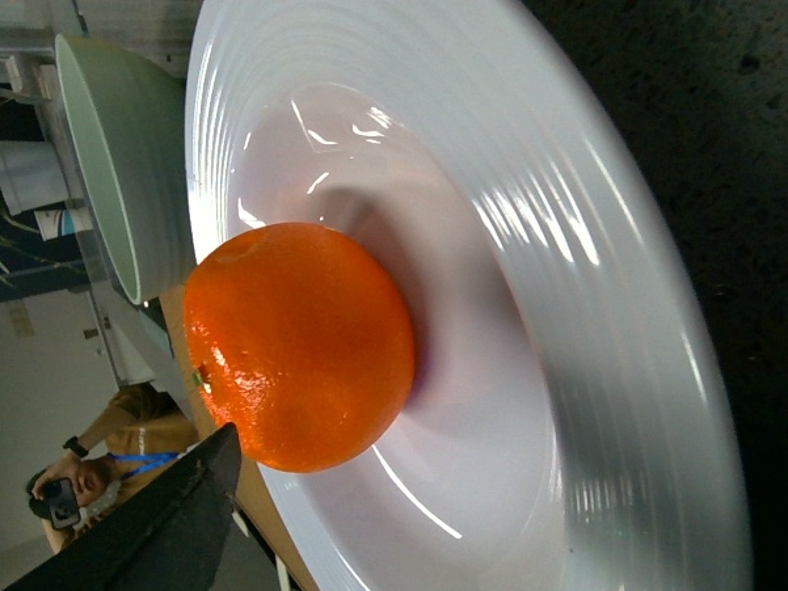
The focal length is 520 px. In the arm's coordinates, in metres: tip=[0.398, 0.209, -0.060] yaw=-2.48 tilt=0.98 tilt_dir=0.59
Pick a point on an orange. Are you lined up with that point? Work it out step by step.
Orange: pixel (299, 326)
Where the gripper would land if lowered straight down: (545, 390)
Gap right in the image ≈ -0.048 m
Gap up in the image ≈ 0.005 m
Image right, in the arm's axes = (cos(yaw), sin(yaw)) = (cos(-2.48), sin(-2.48)) = (-0.789, -0.614)
Image up, in the arm's axes = (-sin(yaw), cos(yaw)) = (0.614, -0.789)
Move = gap right * image right + gap up * image up = -0.048 * (-0.789, -0.614) + 0.005 * (0.614, -0.789) = (0.041, 0.026) m
Target = tip + move = (0.398, 0.209) + (0.041, 0.026) = (0.439, 0.235) m
Length of the move = sqrt(0.041^2 + 0.026^2) = 0.049 m
Lined up (within 0.02 m)? 0.049 >= 0.02, so no
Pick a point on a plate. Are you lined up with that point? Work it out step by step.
Plate: pixel (459, 536)
Where the gripper would land if lowered straight down: (545, 390)
Gap right in the image ≈ -0.019 m
Gap up in the image ≈ -0.062 m
Image right, in the arm's axes = (cos(yaw), sin(yaw)) = (cos(-2.48), sin(-2.48)) = (-0.789, -0.614)
Image up, in the arm's axes = (-sin(yaw), cos(yaw)) = (0.614, -0.789)
Move = gap right * image right + gap up * image up = -0.019 * (-0.789, -0.614) + (-0.062) * (0.614, -0.789) = (-0.023, 0.061) m
Target = tip + move = (0.398, 0.209) + (-0.023, 0.061) = (0.375, 0.270) m
Length of the move = sqrt((-0.023)^2 + 0.061^2) = 0.065 m
Lined up (within 0.02 m)? 0.065 >= 0.02, so no
